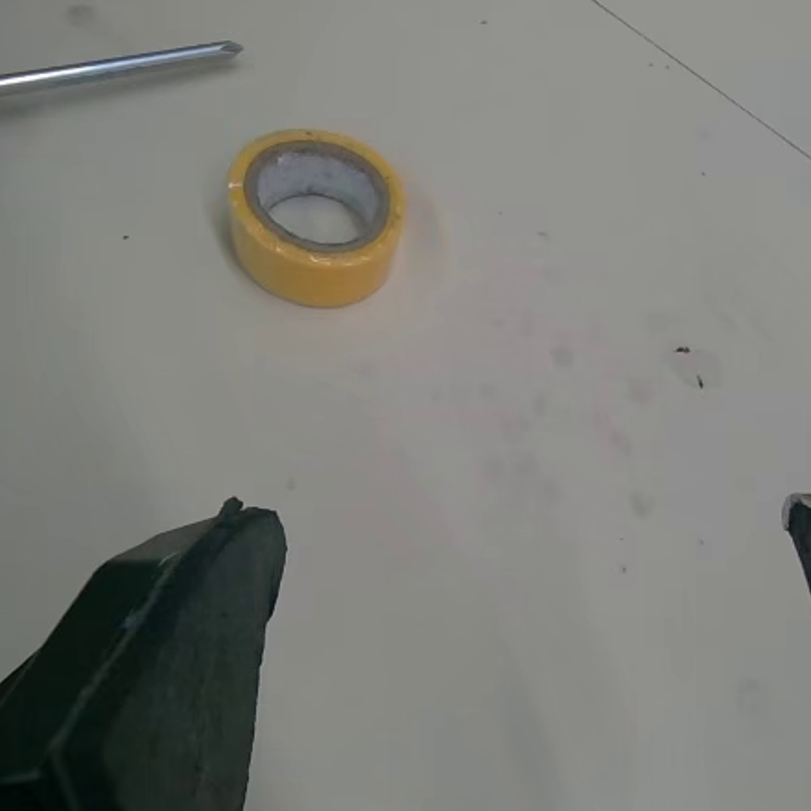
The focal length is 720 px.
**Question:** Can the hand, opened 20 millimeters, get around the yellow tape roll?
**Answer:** No.

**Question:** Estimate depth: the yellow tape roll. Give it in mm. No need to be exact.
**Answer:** 187 millimeters from the camera.

